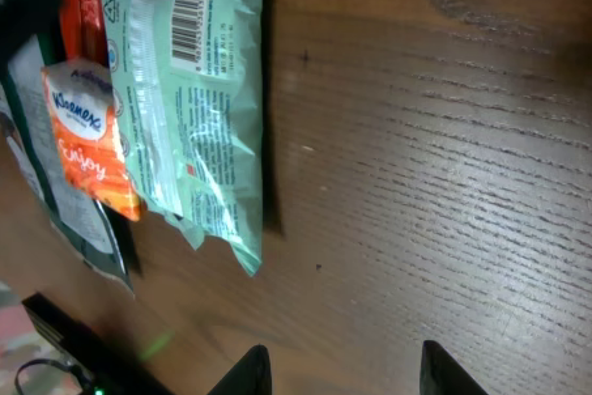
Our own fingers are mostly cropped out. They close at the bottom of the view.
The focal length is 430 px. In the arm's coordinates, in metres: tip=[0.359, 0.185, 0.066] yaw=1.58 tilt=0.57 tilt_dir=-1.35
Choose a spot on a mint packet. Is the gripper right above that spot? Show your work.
Mint packet: at (183, 34)
Going straight down, the gripper lands at: (456, 227)
Offset right in the picture ≈ -0.100 m
Offset up in the picture ≈ 0.059 m
Picture right, in the arm's axes = (cos(yaw), sin(yaw)) = (cos(1.58), sin(1.58)) = (-0.009, 1.000)
Picture up, in the arm's axes = (-sin(yaw), cos(yaw)) = (-1.000, -0.009)
Move = offset right × picture right + offset up × picture up = -0.100 × (-0.009, 1.000) + 0.059 × (-1.000, -0.009) = (-0.058, -0.101) m
Target = tip + move = (0.359, 0.185) + (-0.058, -0.101) = (0.301, 0.084) m
Distance to move = √((-0.058)² + (-0.101)²) = 0.116 m
Lined up (within 0.02 m)? 0.116 ≥ 0.02, so no
